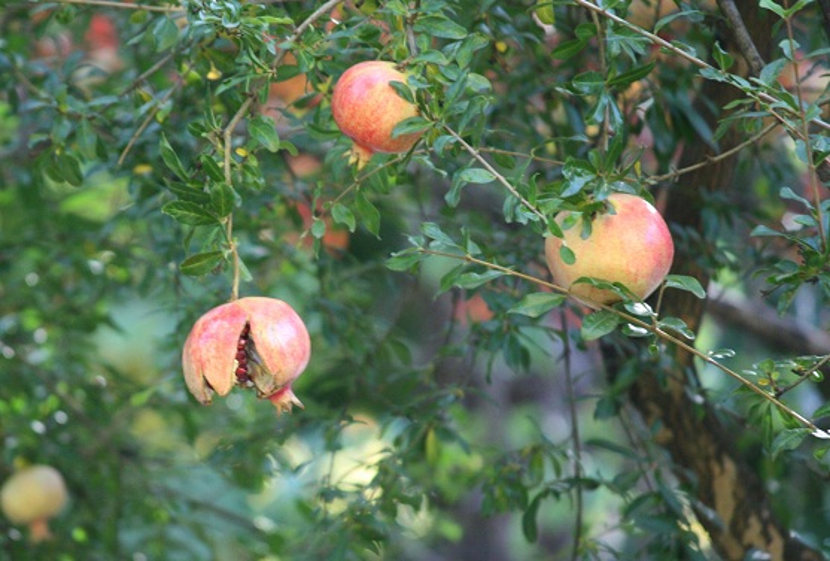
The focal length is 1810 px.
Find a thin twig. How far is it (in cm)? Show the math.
Location: (716, 157)
Edges: (650, 182), (778, 124)
Size in the image = √((778 − 650)² + (182 − 124)²) = 141 px
Actual size ≈ 10.2 cm
Depth = focal length × actual size ÷ size in the image = 1810 × 10.2 ÷ 141 = 130.9 cm
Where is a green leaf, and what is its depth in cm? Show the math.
Location: (538, 303)
Edges: (508, 311), (566, 297)
Size in the image = √((566 − 508)² + (311 − 297)²) = 60 px
Actual size ≈ 4.1 cm
Depth = focal length × actual size ÷ size in the image = 1810 × 4.1 ÷ 60 = 123.7 cm
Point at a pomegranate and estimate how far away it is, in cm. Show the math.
Location: (614, 251)
Edges: (550, 270), (669, 233)
Size in the image = √((669 − 550)² + (270 − 233)²) = 125 px
Actual size ≈ 8.5 cm
Depth = focal length × actual size ÷ size in the image = 1810 × 8.5 ÷ 125 = 123.1 cm
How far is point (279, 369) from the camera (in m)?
1.226
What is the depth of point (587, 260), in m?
1.232
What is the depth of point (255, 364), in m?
1.244
